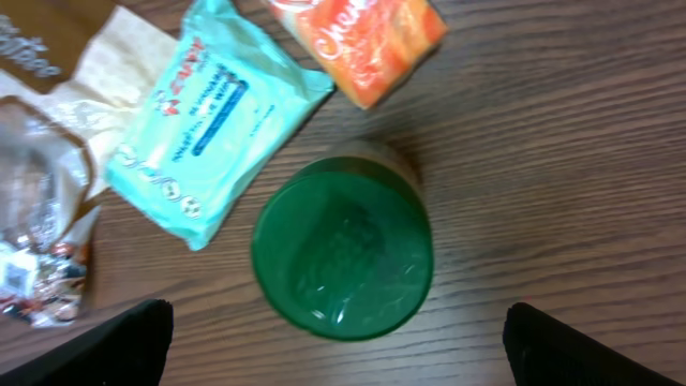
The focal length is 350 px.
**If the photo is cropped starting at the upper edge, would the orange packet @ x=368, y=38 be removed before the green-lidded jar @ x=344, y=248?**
yes

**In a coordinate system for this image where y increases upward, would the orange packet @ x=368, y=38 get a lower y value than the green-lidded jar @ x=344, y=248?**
no

